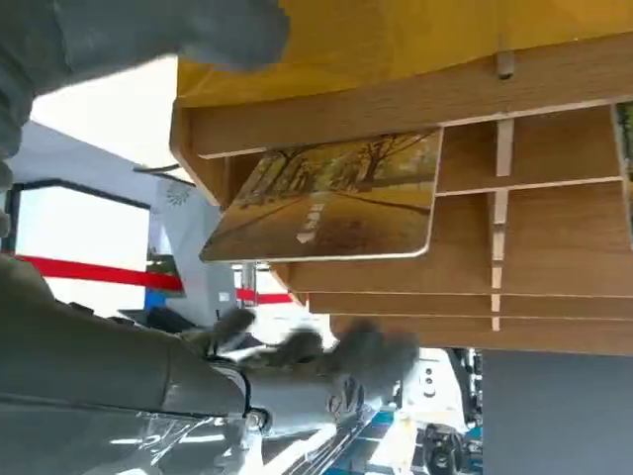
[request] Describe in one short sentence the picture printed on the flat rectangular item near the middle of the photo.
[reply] It shows an autumn-toned scene of trees with a yellowish-brown ground and some small white marks.
[request] How far away does the card at (x=326, y=198) sit from the point where this was shot?
[reply] 0.105 m
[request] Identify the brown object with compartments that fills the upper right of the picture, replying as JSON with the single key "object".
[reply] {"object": "wooden rack"}
[request] Judging by depth only, is the point at (x=306, y=217) nearer to the viewer than the point at (x=303, y=56)? Reply YES or NO.
[reply] YES
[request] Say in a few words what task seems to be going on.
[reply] Handling picture cards at a rack
[request] Depth of the point at (x=283, y=199) from the viewer?
[reply] 0.110 m
